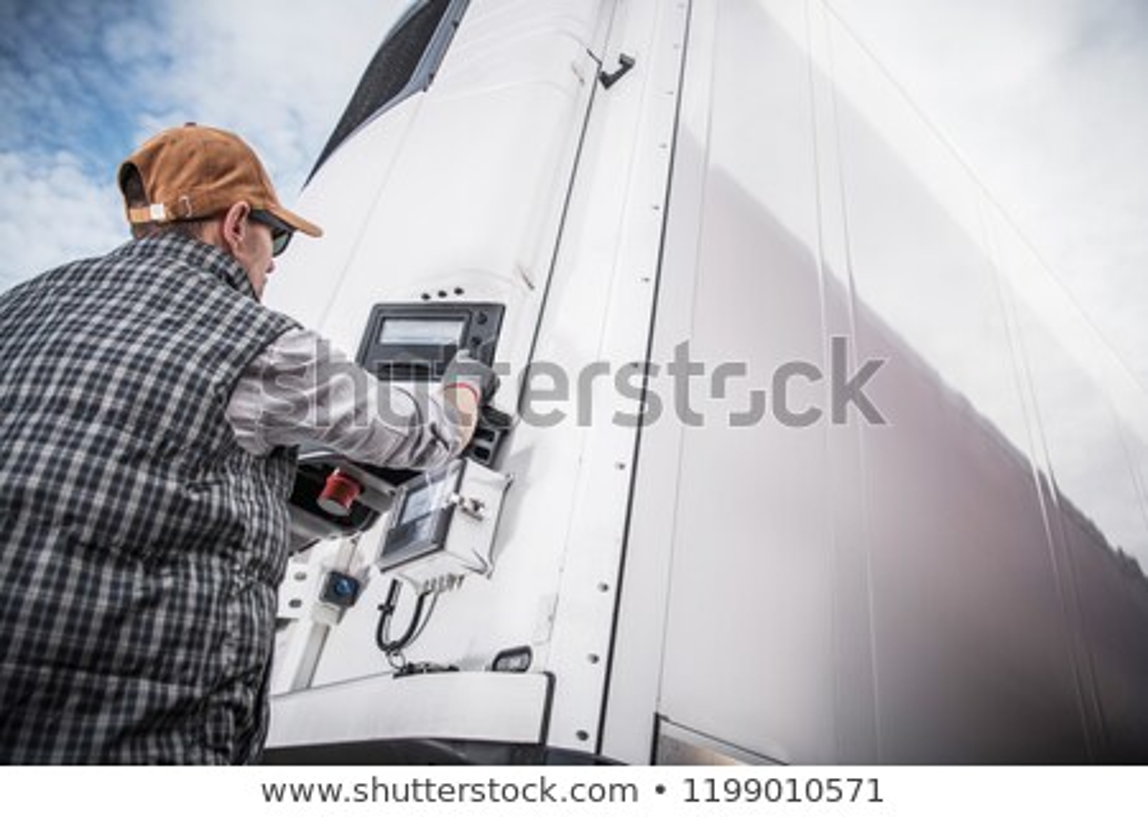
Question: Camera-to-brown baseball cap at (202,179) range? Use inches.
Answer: Its depth is about 37.1 in.

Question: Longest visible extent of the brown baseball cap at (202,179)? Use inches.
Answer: It comes to about 10.2 in.

